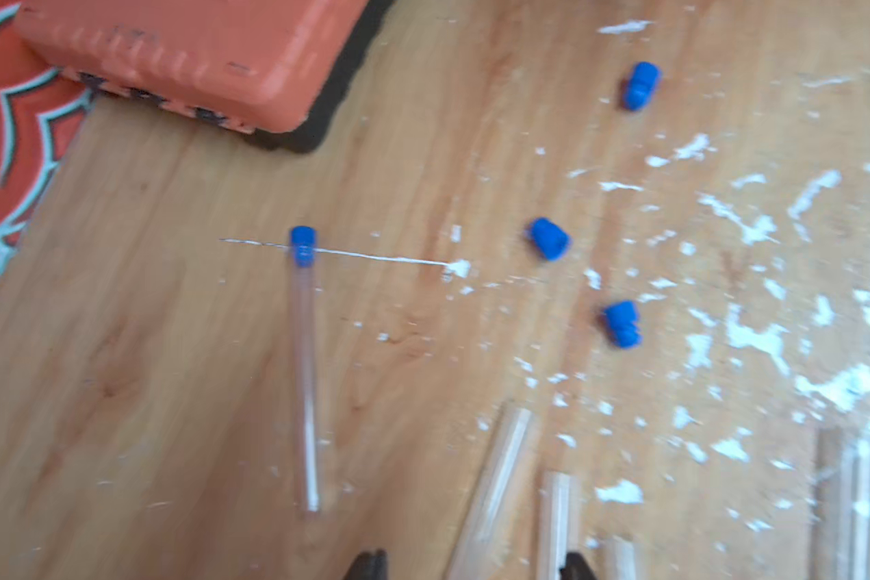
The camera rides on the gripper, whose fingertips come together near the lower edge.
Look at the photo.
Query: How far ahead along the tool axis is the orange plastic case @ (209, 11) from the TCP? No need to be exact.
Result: Something like 11 inches.
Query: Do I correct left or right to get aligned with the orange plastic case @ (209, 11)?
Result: The orange plastic case @ (209, 11)? left.
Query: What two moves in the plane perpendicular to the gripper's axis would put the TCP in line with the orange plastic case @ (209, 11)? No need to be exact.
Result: It's 7 inches left and 5 inches up in the gripper's frame.
